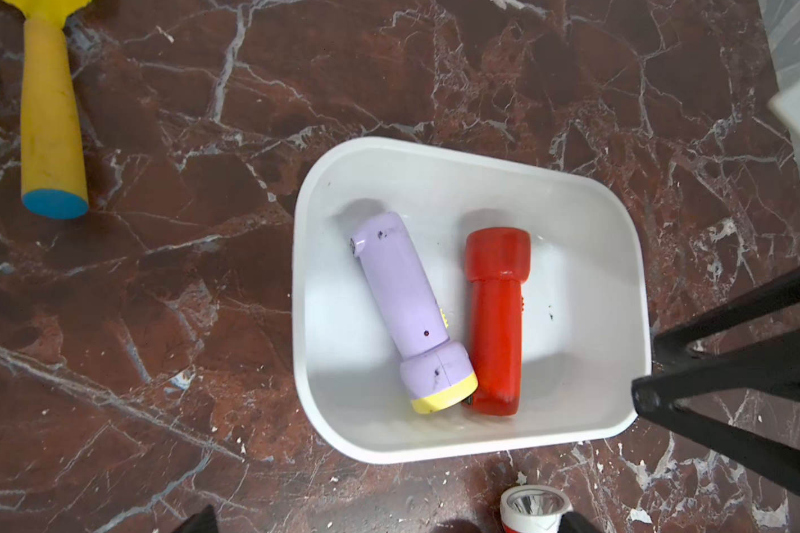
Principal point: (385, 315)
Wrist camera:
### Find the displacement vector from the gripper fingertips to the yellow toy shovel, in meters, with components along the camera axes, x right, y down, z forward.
-0.169, -0.145, 0.094

